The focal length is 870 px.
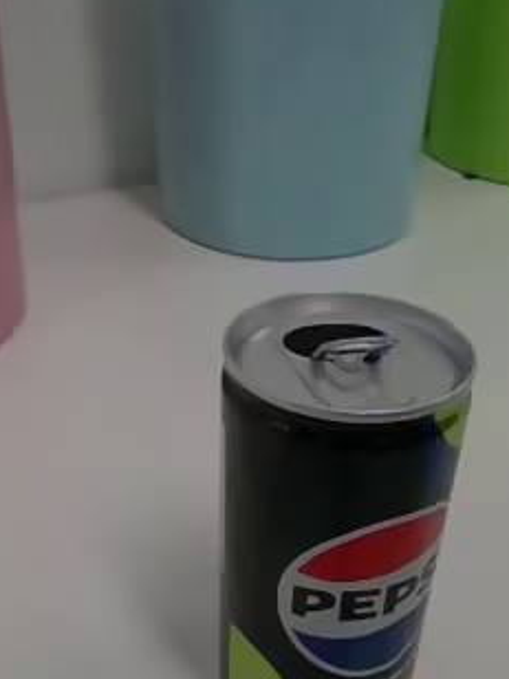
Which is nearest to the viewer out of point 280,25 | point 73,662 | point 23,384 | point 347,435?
point 347,435

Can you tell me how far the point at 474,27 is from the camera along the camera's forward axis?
0.595m

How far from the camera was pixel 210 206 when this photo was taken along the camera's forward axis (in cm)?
49.1

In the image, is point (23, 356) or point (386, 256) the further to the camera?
point (386, 256)

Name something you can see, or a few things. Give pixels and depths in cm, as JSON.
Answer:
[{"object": "can", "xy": [344, 525], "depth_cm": 16.9}]

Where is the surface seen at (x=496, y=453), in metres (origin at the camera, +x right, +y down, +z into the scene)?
(0.093, 0.044, 0.328)

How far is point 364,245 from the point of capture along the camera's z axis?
50.1 centimetres

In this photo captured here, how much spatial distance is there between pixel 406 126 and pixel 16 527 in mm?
308

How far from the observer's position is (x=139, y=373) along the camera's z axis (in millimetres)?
380

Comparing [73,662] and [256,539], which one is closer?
[256,539]

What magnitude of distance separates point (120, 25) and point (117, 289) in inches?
7.21

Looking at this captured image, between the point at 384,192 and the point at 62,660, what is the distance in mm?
333

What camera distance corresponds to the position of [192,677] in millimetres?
227

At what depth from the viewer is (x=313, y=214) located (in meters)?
0.481

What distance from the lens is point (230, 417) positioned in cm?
17.7

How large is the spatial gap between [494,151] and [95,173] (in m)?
0.268

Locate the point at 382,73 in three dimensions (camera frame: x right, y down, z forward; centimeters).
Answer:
(6.4, -13.0, 45.5)

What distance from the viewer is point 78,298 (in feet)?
1.453
